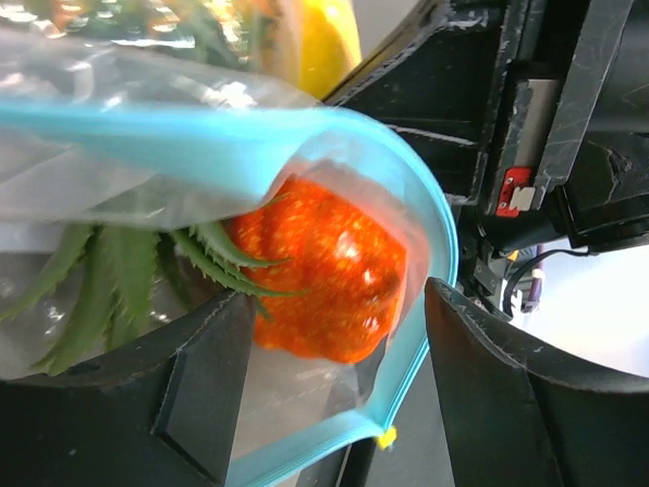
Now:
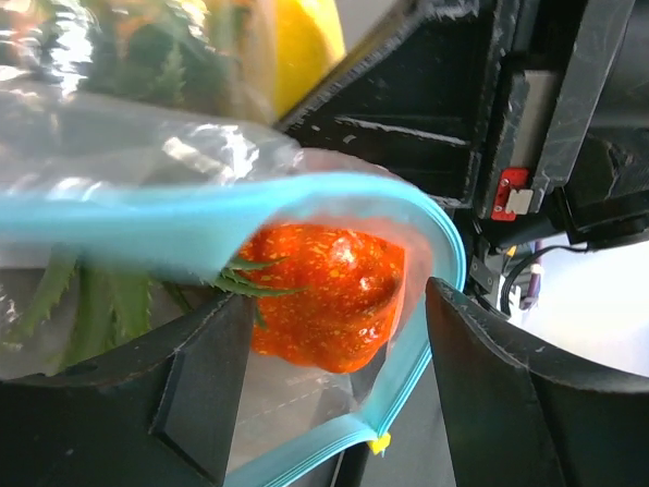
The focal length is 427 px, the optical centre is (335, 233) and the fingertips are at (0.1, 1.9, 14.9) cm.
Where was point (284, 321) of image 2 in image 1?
[291, 313]
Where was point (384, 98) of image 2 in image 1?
[399, 102]
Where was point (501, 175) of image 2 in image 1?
[506, 174]
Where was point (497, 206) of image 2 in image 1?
[501, 202]
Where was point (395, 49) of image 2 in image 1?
[410, 55]
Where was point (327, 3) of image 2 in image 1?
[346, 12]
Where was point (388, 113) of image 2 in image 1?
[401, 116]
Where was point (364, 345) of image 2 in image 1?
[369, 335]
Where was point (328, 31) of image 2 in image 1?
[347, 37]
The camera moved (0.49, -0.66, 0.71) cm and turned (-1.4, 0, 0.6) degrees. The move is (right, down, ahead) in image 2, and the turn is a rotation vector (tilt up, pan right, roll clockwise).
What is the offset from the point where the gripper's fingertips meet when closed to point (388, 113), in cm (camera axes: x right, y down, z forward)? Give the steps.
Same point in image 1: (401, 116)
Lens distortion: small
Without the rotation = (401, 116) rotated by (1.4, 0, -0.6) degrees = (400, 104)
Parallax in x = 400 − 388 = 12 px
Pixels from centre = 400 − 335 = 65 px
Depth = (focal length × move right − pixels from centre × move ahead) ÷ parallax = (427 × 0.49 − 65 × 0.71) ÷ 12 = (209.23 − 46.15) ÷ 12 = 163.08 ÷ 12 = 13.6 cm
Right of the camera = (x − centre x) × depth ÷ focal length = (388 − 335) × 13.6 ÷ 427 = 1.7 cm
Down from the camera = (y − centre y) × depth ÷ focal length = (113 − 233) × 13.6 ÷ 427 = -3.8 cm
From the fingertips = (right, down, depth) − fingertips = (1.7, -3.8, 13.6) − (0.1, 1.9, 14.9) = (1.6, -5.7, -1.3) cm
Would closing now pinch that exact spot? no
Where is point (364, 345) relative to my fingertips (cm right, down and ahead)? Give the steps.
Same point in image 1: (369, 335)
Lens distortion: small
Without the rotation = (369, 335) rotated by (1.4, 0, -0.6) degrees = (370, 324)
Parallax in y = 324 − 345 = -21 px
Pixels from centre = 324 − 233 = 91 px
Depth = (focal length × move down − pixels from centre × move ahead) ÷ parallax = (427 × (-0.66) − 91 × 0.71) ÷ (-21) = (-281.82 − 64.61) ÷ (-21) = -346.43 ÷ (-21) = 16.5 cm
Right of the camera = (x − centre x) × depth ÷ focal length = (364 − 335) × 16.5 ÷ 427 = 1.1 cm
Down from the camera = (y − centre y) × depth ÷ focal length = (345 − 233) × 16.5 ÷ 427 = 4.3 cm
From the fingertips = (right, down, depth) − fingertips = (1.1, 4.3, 16.5) − (0.1, 1.9, 14.9) = (1.0, 2.4, 1.6) cm
Would closing now pinch that exact spot? no
